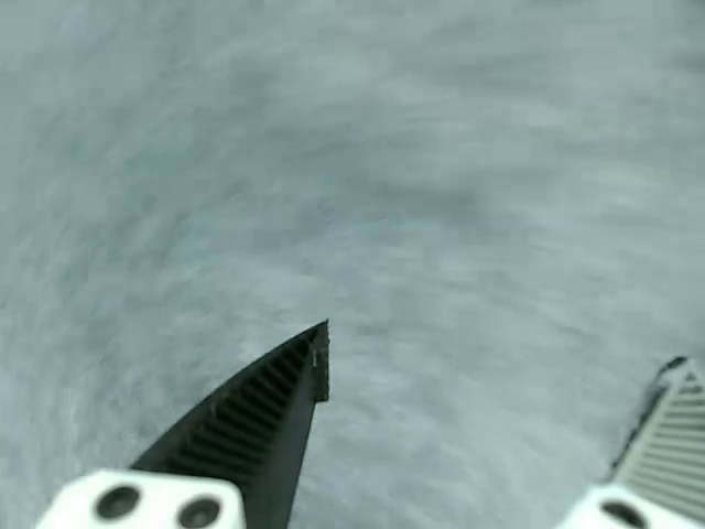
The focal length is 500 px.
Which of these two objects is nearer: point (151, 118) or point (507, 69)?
point (507, 69)

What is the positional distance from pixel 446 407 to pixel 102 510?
12.5cm

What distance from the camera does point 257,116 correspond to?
0.600ft

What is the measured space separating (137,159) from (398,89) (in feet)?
0.334

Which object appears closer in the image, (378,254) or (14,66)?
(378,254)

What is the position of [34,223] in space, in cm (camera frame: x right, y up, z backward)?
(-12.6, 1.7, -19.9)

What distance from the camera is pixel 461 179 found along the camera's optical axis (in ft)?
0.565

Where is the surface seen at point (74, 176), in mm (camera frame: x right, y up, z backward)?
(-108, 34, -195)

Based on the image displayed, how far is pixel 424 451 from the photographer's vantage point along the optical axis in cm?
17.7

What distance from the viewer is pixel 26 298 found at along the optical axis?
0.200m

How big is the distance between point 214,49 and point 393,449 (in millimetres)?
160

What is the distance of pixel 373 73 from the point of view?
0.176 metres

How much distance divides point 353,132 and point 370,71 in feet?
0.073

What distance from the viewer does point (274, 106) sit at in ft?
0.596

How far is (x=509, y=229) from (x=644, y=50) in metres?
0.072

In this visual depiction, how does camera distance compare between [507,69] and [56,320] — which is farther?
[56,320]

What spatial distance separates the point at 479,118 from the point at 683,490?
0.127 m

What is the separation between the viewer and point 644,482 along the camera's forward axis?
0.253 ft

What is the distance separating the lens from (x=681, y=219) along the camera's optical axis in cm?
16.2

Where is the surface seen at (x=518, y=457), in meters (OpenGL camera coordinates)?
(0.058, -0.067, -0.173)

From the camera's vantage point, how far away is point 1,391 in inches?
8.03
